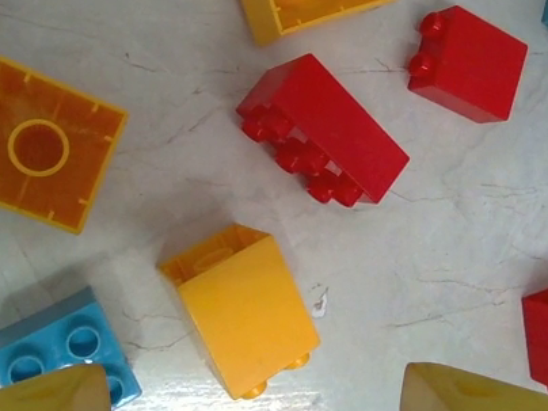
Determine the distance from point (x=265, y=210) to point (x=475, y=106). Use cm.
9.0 cm
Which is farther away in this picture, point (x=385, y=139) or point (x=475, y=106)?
Point (x=475, y=106)
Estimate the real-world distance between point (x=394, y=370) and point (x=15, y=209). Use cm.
15.7 cm
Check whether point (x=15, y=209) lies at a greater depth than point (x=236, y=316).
Nope
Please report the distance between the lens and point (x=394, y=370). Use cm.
21.4 cm
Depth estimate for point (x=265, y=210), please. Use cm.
18.7 cm
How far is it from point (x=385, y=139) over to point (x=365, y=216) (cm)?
4.4 cm
